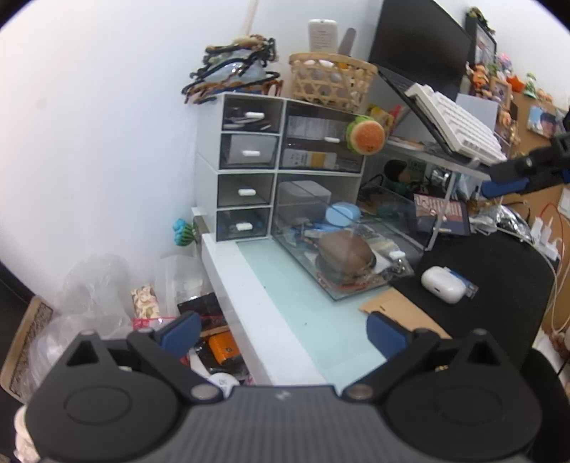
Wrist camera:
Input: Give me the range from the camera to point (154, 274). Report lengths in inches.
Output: 16.3 inches
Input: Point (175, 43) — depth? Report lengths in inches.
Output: 11.2 inches
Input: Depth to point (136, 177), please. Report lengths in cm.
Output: 36.8 centimeters
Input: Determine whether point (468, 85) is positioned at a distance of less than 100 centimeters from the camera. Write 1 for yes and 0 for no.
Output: 1
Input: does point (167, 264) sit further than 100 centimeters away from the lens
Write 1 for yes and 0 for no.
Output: 0
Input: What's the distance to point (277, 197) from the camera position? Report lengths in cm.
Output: 33.1 centimeters
